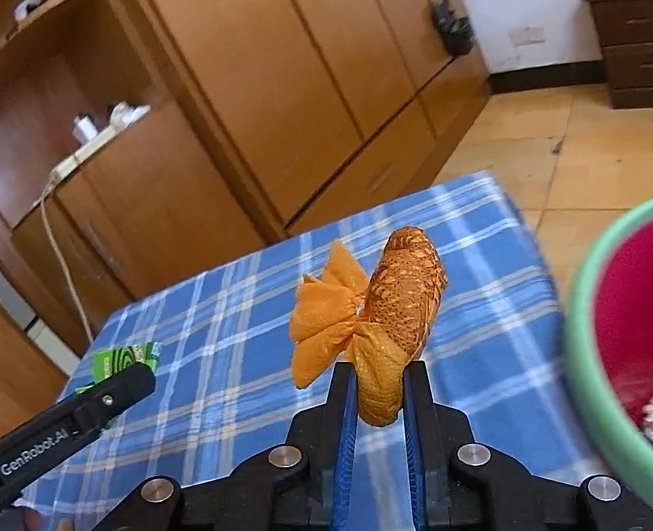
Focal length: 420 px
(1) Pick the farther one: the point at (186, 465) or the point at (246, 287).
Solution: the point at (246, 287)
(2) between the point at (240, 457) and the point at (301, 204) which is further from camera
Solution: the point at (301, 204)
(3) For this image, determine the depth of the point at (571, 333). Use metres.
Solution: 0.189 m
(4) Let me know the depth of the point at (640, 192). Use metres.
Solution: 0.990 m
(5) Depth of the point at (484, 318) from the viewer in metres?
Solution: 0.264 m
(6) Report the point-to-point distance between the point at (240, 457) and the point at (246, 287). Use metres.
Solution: 0.212 m
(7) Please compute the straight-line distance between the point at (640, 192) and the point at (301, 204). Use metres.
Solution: 1.002 m
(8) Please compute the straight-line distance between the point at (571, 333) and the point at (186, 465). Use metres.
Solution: 0.286 m
